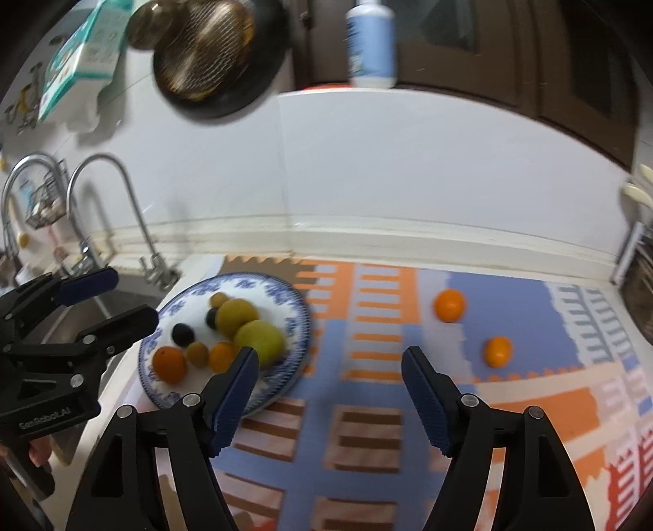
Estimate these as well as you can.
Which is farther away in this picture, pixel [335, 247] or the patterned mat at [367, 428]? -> pixel [335, 247]
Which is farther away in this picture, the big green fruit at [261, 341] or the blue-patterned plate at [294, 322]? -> the blue-patterned plate
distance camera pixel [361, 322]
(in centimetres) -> 28.2 centimetres
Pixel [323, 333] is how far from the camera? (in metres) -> 0.273 metres
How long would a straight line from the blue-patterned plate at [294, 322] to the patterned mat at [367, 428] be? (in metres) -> 0.137 metres
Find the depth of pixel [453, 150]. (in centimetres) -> 27.1 centimetres
